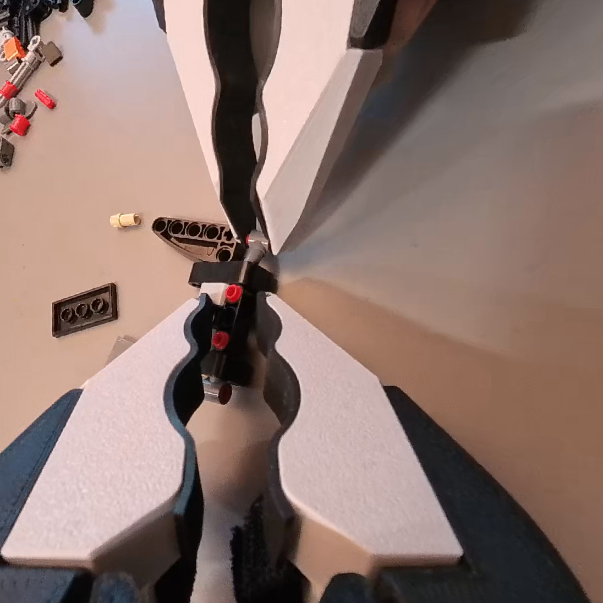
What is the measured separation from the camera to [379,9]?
0.102 m

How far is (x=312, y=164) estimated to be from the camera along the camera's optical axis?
0.127 m

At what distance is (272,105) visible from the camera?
12.0cm

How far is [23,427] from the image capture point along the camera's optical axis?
0.166 meters

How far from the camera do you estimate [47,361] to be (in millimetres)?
174

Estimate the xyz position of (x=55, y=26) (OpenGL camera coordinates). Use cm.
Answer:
(-14.0, 15.2, -24.6)

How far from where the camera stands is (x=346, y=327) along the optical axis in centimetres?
14.7

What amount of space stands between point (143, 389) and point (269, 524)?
0.038 metres

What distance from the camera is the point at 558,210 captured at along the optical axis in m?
0.144

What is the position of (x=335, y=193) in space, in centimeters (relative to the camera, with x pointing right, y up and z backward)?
(1.0, 3.7, -16.5)

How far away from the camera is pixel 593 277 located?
0.135 m

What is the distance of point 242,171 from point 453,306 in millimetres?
77

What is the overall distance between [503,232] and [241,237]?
8.0 cm

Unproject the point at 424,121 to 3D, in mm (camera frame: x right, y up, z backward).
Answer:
(39, 59, -165)

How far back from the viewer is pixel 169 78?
20.7cm
